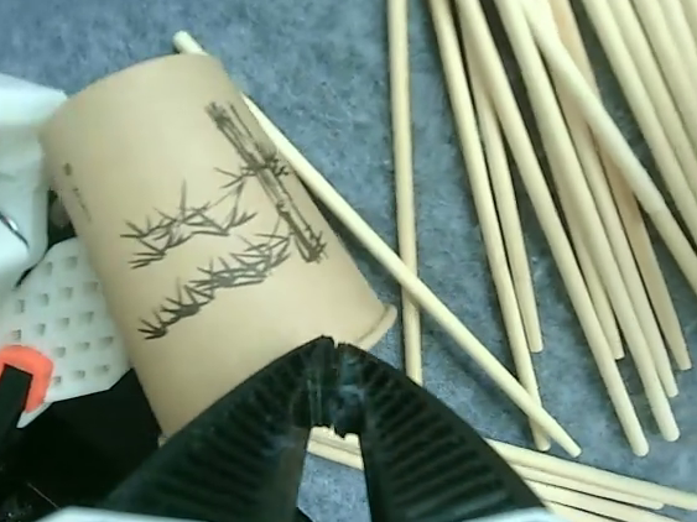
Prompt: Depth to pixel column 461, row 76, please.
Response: about 16.5 centimeters

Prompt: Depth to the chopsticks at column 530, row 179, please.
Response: about 16.9 centimeters

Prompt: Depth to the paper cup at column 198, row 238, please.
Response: about 13.5 centimeters

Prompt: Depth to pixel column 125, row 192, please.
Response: about 13.6 centimeters

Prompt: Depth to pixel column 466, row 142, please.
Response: about 17.0 centimeters

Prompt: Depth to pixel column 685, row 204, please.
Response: about 16.6 centimeters

